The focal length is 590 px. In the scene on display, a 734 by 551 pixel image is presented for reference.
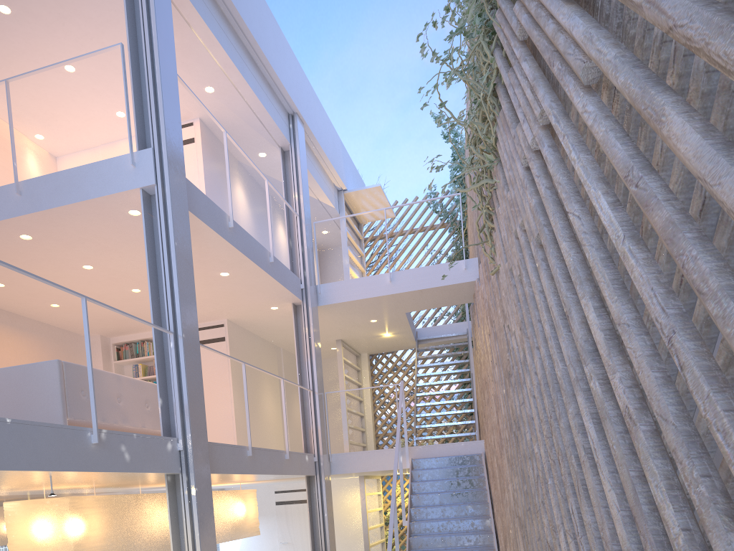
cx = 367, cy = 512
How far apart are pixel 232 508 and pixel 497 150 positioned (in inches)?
135

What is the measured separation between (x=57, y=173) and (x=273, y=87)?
2055 mm

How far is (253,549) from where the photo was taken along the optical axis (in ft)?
22.4

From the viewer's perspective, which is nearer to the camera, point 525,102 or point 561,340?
point 561,340

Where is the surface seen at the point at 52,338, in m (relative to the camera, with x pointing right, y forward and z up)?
(-2.47, 4.63, 1.37)

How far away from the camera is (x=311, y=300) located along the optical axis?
4.49 metres

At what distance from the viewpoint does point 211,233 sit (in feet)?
10.7

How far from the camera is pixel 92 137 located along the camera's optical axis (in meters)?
4.20

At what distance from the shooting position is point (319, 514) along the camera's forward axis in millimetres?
4575

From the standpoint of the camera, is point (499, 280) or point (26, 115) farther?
point (26, 115)

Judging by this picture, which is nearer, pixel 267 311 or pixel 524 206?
pixel 524 206

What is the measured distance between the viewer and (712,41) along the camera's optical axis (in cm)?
47

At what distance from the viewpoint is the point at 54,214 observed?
2.92 metres

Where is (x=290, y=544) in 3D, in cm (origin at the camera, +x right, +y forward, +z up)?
(-87, 672, -36)

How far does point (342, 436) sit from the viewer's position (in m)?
6.49

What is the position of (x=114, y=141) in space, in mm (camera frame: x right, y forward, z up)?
(-1827, 4265, 2682)

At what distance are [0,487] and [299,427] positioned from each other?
358 cm

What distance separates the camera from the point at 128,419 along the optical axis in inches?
116

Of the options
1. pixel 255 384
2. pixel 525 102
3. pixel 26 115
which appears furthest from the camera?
pixel 255 384

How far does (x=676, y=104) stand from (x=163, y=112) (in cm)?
282

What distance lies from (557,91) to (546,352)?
593 millimetres

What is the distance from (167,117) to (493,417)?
2130 mm

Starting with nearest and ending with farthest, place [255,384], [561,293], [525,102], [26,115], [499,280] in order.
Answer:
[561,293]
[525,102]
[499,280]
[26,115]
[255,384]
